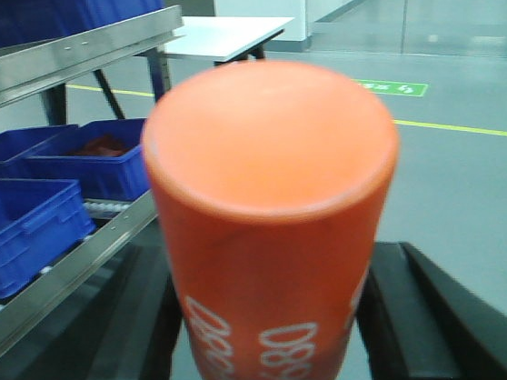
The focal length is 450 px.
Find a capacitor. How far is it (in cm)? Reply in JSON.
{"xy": [273, 221], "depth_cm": 7.0}
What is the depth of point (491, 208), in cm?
219.0
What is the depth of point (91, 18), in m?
1.09
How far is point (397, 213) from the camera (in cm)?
223.3
